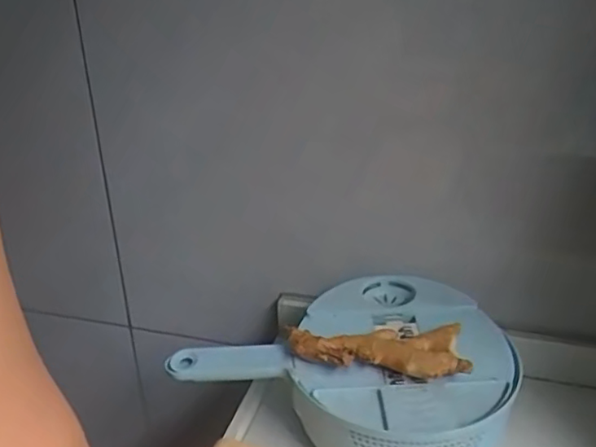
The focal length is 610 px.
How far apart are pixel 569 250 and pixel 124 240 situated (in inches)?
21.84

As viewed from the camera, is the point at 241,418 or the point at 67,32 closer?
the point at 241,418

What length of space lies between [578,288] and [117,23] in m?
0.66

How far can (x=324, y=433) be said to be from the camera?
0.49 m

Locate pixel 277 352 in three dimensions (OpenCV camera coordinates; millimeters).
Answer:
(-18, 111, 527)

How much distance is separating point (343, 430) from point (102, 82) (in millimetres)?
410

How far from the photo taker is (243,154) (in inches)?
22.77

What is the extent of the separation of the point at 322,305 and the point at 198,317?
21.0 cm

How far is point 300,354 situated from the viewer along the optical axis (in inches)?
20.32

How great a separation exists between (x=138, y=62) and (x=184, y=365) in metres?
0.29

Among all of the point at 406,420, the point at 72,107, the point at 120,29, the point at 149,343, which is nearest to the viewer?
the point at 406,420

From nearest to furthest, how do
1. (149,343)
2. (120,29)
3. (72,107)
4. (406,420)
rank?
(406,420)
(120,29)
(72,107)
(149,343)

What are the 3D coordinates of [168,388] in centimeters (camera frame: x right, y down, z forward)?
(-16.4, 21.1, 77.8)

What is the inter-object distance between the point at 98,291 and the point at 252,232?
241 mm

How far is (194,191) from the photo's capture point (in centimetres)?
63.7

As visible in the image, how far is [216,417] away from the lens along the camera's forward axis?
769 mm

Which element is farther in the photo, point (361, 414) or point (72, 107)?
point (72, 107)

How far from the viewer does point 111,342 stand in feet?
2.54

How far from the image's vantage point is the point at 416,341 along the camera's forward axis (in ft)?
1.67

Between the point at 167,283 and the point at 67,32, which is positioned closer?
the point at 67,32

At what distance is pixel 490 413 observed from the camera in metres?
0.47

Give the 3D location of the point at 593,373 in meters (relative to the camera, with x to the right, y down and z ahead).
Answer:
(0.291, 0.147, 0.599)

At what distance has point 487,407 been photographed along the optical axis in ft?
1.55
